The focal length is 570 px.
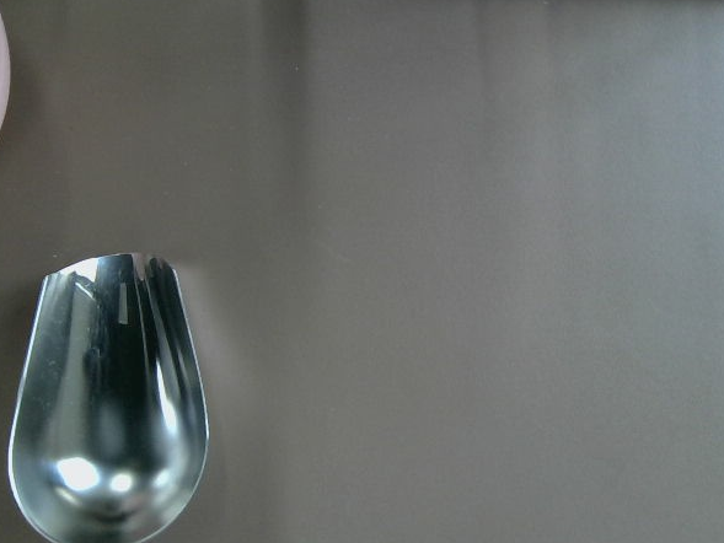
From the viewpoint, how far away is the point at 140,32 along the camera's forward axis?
0.319 m

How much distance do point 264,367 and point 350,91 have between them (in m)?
0.163

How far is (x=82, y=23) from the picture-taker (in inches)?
12.53

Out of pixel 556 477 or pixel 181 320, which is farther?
pixel 556 477

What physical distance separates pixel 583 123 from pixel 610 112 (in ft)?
0.056

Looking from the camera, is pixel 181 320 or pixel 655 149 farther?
pixel 655 149

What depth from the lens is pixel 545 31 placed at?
0.324m

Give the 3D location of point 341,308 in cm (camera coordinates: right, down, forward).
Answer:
(-1.2, 2.1, 31.8)

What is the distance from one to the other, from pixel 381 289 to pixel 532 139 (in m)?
0.121

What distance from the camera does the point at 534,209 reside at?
32.1 cm

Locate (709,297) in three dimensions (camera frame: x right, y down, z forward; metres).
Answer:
(0.197, 0.015, 0.322)

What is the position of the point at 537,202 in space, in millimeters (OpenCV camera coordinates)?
(99, -39, 322)

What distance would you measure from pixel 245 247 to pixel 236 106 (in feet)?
0.263

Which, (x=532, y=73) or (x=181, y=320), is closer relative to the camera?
(x=181, y=320)

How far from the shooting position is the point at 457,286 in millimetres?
319

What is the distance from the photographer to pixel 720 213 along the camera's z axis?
1.062ft

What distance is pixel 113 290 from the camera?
0.986 ft

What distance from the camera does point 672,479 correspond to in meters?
0.319

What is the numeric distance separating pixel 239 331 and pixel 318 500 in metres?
0.103

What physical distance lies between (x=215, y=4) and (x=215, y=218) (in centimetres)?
12.2

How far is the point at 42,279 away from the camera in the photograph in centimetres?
31.4
